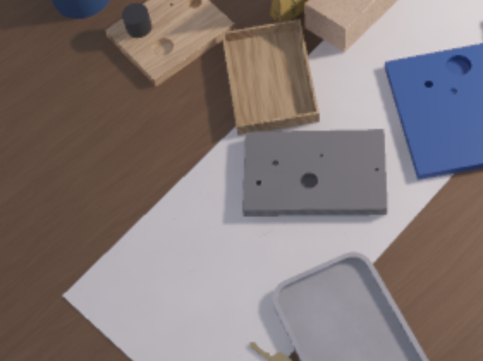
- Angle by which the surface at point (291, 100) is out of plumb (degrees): 90 deg
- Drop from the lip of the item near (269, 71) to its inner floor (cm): 1.5 cm
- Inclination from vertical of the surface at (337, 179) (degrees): 90 deg
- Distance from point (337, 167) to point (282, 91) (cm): 13.0 cm
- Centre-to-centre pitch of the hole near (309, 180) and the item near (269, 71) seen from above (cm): 15.6 cm
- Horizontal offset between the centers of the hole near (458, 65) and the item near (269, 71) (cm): 22.2 cm
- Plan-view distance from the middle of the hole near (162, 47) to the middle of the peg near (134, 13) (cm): 4.6 cm
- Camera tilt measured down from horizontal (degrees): 60 deg
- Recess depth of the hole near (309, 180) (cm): 1.0 cm
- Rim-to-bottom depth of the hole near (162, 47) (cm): 0.8 cm
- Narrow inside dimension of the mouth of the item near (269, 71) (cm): 9.1 cm
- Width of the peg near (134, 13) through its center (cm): 3.3 cm
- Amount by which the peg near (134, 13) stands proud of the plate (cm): 2.7 cm
